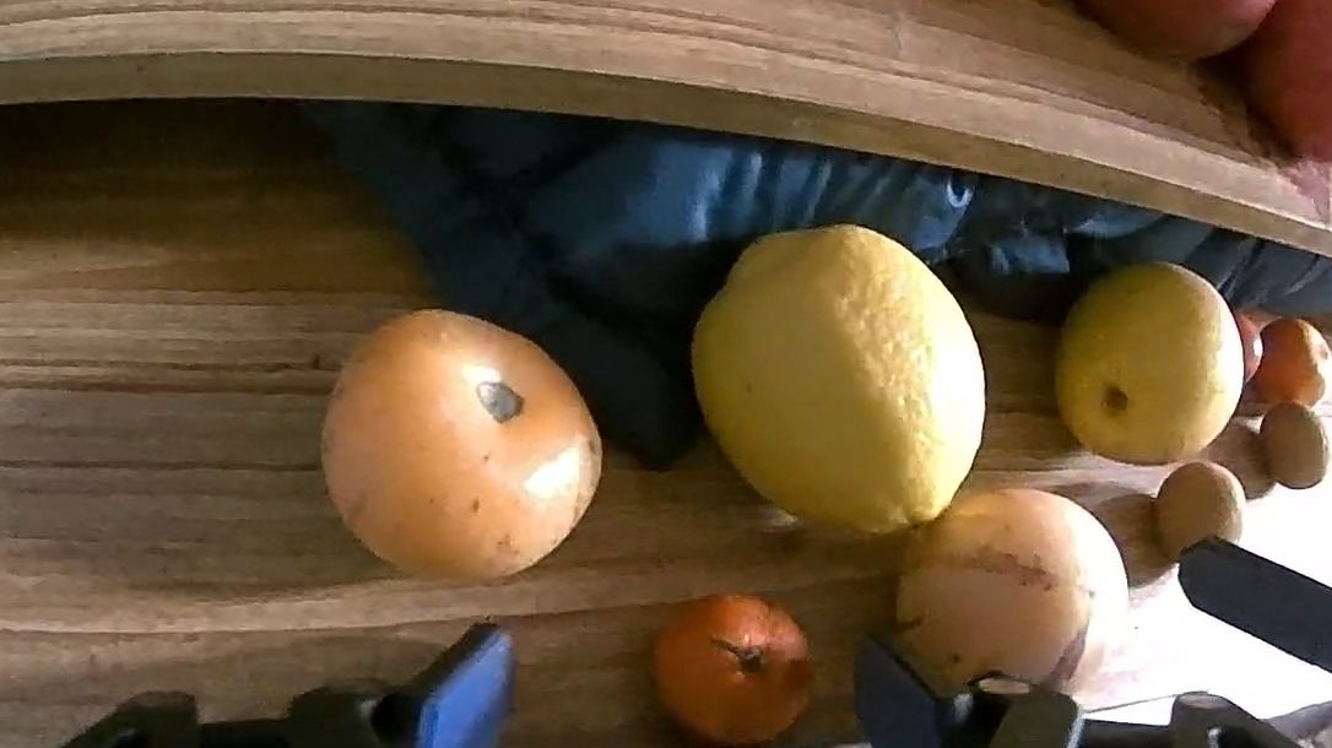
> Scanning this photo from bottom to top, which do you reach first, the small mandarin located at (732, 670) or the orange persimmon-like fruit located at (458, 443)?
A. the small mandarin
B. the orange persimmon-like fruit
A
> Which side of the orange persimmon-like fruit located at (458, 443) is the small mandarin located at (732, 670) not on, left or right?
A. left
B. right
A
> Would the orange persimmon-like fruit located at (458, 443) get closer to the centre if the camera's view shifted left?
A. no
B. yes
B
